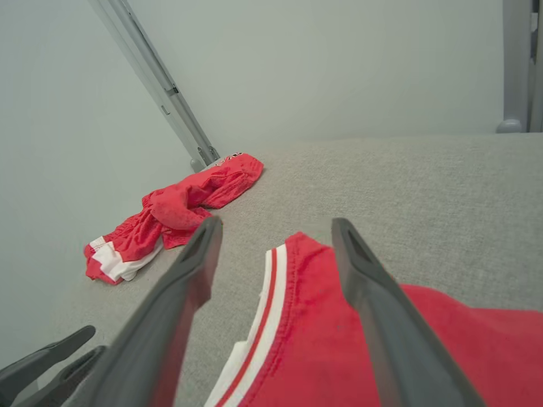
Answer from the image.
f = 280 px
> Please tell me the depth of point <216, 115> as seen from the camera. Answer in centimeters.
Roughly 95.5 centimeters.
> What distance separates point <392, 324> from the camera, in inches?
Roughly 2.6 inches.
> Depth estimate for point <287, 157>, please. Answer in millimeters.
Roughly 421 millimeters.
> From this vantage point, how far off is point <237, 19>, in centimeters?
Roughly 67.3 centimeters.
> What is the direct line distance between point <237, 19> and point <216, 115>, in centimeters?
Roughly 33.6 centimeters.
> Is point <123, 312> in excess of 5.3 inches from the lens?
Yes.
